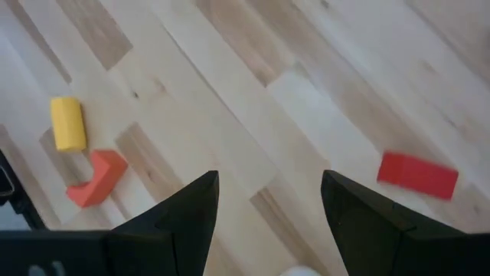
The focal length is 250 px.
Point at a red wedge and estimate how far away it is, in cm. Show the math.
Position in the image: (416, 174)
Edges: (413, 191), (422, 158)
Size in pixels = √((422 − 413)² + (191 − 158)²) = 34 px
Real size ≈ 3.1 cm
Distance = focal length × real size / size in pixels = 250 × 3.1 / 34 = 22.8 cm
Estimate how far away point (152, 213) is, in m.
0.068
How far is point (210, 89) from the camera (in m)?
0.273
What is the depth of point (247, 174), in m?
0.260
